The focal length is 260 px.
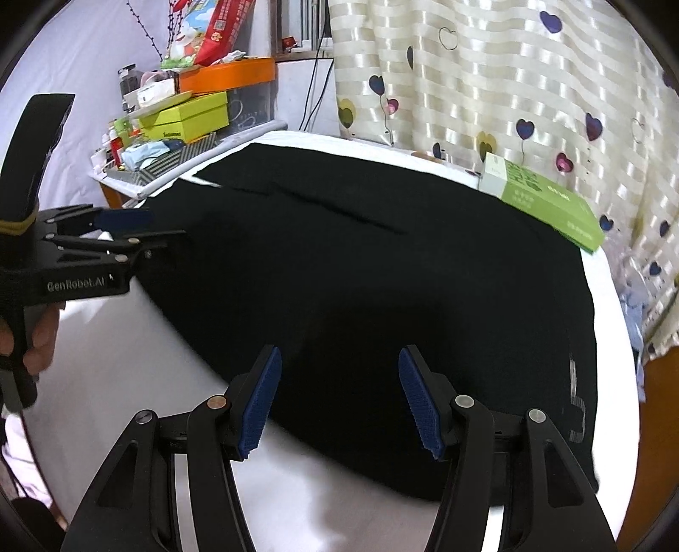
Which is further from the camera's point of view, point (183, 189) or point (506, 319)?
point (183, 189)

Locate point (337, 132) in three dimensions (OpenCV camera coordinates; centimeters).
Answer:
(0.1, -41.8, 63.5)

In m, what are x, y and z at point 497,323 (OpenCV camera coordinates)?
(0.125, 0.031, 0.176)

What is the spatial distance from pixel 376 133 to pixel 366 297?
446 mm

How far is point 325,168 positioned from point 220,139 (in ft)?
1.363

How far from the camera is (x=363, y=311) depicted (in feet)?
0.614

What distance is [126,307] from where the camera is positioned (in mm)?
194

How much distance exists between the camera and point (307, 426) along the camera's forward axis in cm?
13.2

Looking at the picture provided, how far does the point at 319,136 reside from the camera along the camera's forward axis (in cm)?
49.6

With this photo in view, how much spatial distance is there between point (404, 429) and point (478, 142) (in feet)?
1.912

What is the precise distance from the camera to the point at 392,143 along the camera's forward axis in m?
0.508

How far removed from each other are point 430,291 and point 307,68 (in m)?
0.693

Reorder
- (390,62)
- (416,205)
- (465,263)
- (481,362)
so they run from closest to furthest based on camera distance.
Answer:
(481,362), (465,263), (416,205), (390,62)

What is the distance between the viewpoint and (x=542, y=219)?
304 mm

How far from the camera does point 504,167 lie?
345 millimetres

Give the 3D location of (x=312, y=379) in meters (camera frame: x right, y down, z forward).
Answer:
(-0.015, 0.058, 0.152)

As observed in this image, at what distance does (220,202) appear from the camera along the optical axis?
0.974ft

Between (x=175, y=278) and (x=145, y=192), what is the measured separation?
35.5cm

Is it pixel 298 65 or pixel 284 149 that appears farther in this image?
pixel 298 65

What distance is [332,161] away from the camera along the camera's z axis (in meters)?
0.373

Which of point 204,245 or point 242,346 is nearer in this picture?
point 242,346

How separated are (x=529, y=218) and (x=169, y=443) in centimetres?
42.0

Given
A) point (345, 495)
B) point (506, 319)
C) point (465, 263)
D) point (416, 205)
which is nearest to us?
point (345, 495)
